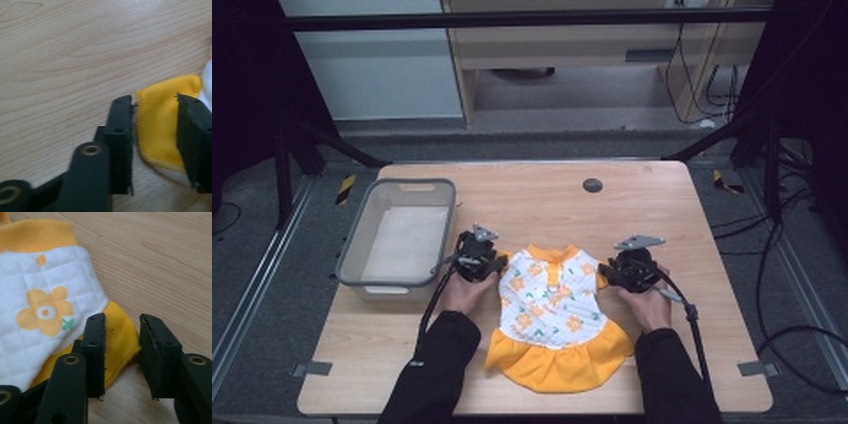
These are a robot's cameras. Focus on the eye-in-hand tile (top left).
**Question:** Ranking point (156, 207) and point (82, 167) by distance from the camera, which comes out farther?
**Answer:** Seen from the camera, of point (156, 207) and point (82, 167) the further one is point (156, 207).

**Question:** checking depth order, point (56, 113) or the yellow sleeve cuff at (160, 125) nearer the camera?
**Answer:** For point (56, 113) versus the yellow sleeve cuff at (160, 125), closer to the camera is the yellow sleeve cuff at (160, 125).

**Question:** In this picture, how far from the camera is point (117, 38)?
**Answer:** Point (117, 38) appears at a camera distance of 13.8 cm.

